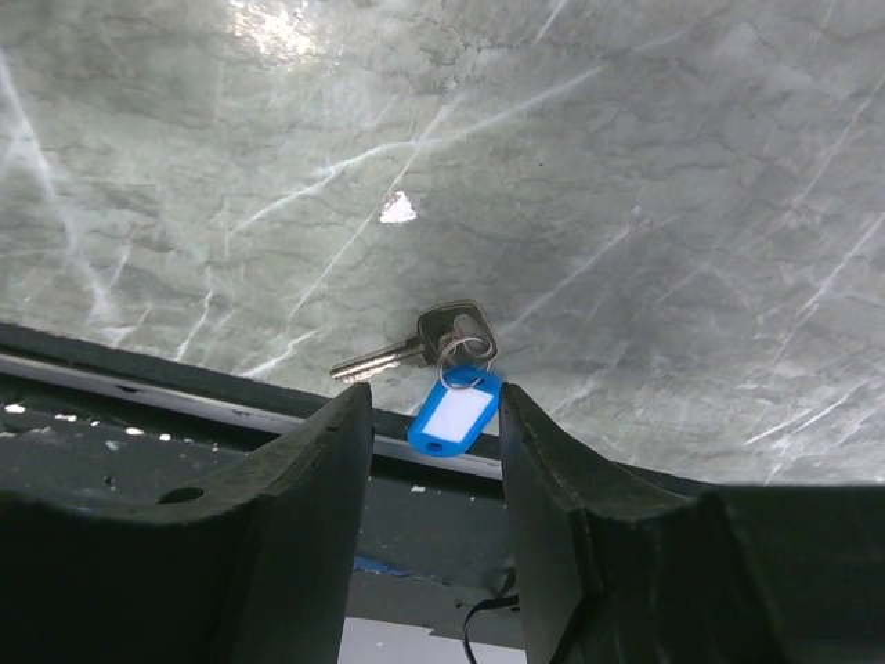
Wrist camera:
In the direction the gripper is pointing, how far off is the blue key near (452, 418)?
11 millimeters.
